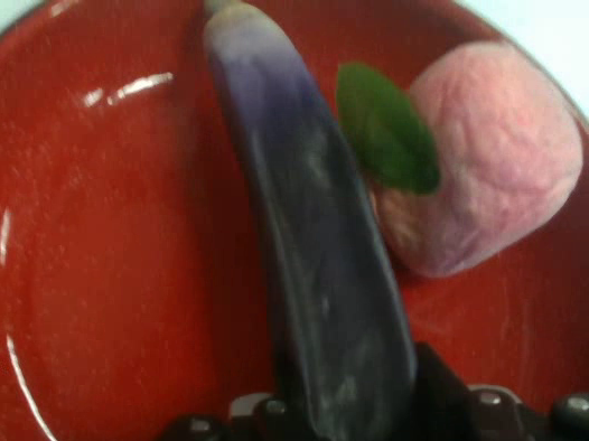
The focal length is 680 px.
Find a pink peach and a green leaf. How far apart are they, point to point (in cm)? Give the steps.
Pink peach: at (493, 163), depth: about 20.0 cm
Green leaf: at (388, 125), depth: about 21.5 cm
Gap in the image plane: about 3.1 cm
Depth gap = 21.5 - 20.0 = 1.5 cm
Distance = sqrt(gap in the image plane^2 + depth gap^2) = sqrt(3.1^2 + 1.5^2) = 3.4 cm
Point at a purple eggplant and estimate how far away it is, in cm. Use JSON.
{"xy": [321, 270], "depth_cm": 17.1}
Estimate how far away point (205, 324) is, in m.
0.235
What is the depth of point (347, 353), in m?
0.164
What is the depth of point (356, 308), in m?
0.168
